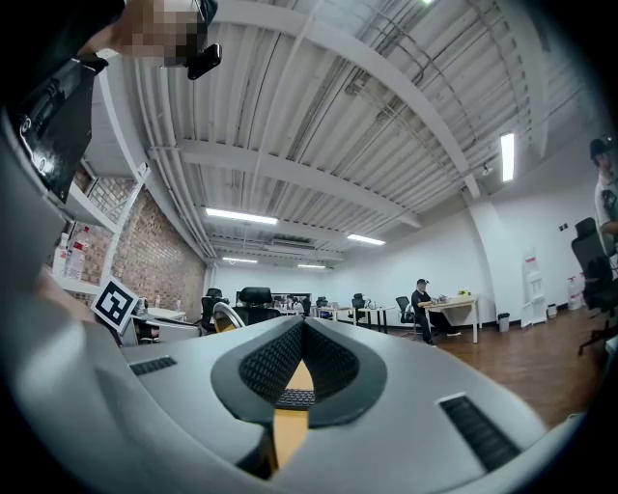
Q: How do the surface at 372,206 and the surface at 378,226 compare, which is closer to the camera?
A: the surface at 372,206
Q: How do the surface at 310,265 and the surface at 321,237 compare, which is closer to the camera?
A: the surface at 321,237
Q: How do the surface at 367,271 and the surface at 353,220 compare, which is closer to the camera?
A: the surface at 353,220
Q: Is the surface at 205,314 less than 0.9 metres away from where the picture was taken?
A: no
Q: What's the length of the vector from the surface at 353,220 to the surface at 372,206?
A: 0.94 metres
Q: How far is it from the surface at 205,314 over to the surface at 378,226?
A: 4.37 metres
